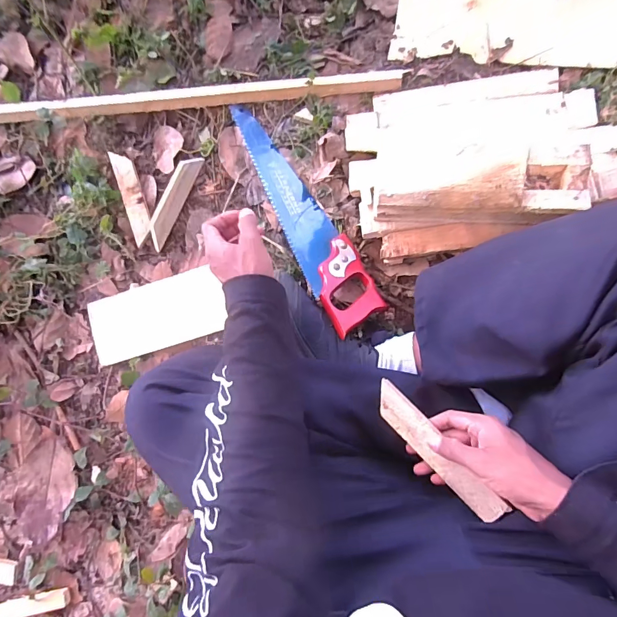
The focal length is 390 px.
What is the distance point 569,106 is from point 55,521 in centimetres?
100.1

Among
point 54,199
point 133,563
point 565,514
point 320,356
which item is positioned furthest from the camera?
point 54,199

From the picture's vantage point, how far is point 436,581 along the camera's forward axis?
1.131 feet

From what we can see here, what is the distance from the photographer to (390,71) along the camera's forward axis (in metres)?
0.616

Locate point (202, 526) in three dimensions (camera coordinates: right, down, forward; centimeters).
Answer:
(-9.8, 20.2, 36.2)

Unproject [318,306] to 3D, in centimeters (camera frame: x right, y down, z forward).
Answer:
(1.4, -0.3, 56.2)

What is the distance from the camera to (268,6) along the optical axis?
0.652 meters

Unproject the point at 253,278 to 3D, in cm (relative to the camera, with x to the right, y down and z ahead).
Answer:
(-5.7, -3.2, 41.1)

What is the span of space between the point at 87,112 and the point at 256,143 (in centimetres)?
31.7

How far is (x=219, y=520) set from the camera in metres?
0.351

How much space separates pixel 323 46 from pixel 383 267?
14.59 inches

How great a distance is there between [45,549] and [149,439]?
1.475 feet

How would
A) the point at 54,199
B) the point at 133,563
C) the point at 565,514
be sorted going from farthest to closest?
1. the point at 54,199
2. the point at 133,563
3. the point at 565,514

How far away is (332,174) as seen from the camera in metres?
0.599

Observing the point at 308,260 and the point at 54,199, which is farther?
the point at 54,199

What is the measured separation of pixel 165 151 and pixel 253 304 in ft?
1.364

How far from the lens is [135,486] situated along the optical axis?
62.7 cm

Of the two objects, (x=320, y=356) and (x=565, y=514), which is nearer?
(x=565, y=514)

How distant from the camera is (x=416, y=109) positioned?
58.0cm

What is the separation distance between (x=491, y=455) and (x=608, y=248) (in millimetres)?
229

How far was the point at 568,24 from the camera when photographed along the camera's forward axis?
0.558 metres

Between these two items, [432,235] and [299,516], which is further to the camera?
[432,235]

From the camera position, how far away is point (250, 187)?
63.7cm
